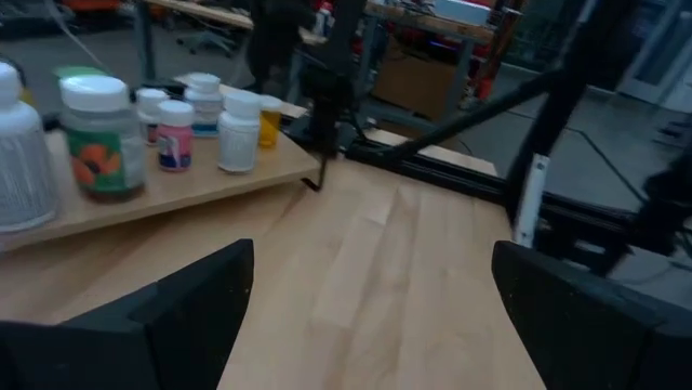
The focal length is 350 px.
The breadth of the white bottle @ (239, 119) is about 47mm.
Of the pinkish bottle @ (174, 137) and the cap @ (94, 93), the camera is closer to the cap.
